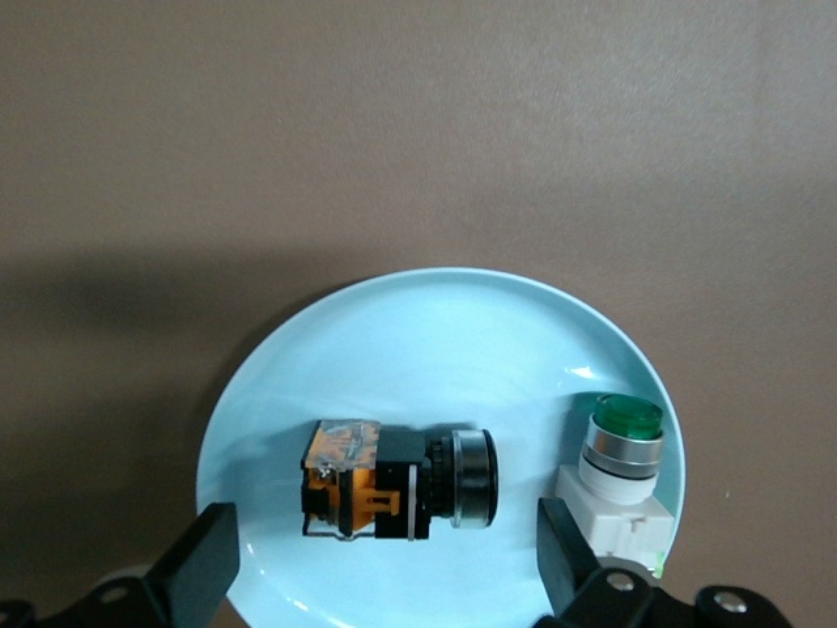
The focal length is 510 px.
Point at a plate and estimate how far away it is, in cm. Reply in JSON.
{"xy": [495, 352], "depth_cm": 19.4}
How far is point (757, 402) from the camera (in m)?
0.208
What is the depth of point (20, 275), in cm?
18.0
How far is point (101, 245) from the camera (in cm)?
17.9
